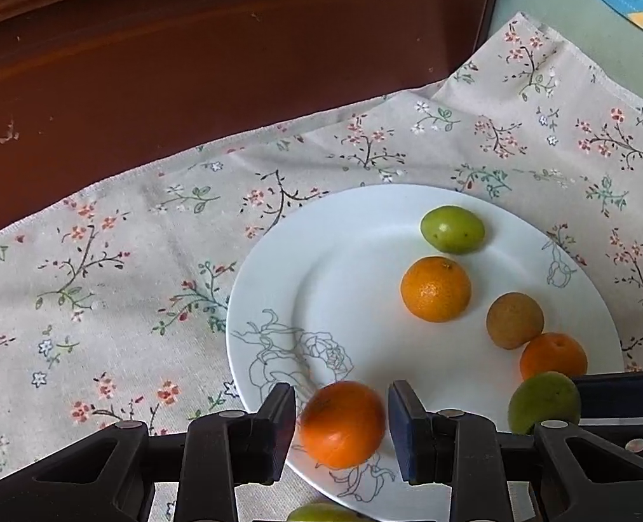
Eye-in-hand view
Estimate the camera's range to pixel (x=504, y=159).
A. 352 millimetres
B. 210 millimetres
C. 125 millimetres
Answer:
A
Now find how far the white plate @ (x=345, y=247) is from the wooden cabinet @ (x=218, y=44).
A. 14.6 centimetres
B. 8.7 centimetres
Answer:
A
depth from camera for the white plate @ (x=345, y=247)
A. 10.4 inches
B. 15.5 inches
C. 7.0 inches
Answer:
A
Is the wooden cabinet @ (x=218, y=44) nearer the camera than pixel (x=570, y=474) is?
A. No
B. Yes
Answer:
A
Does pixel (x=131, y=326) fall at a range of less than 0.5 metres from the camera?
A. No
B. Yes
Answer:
B
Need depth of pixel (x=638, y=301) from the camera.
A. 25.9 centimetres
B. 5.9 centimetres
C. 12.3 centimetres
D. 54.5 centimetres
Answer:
A
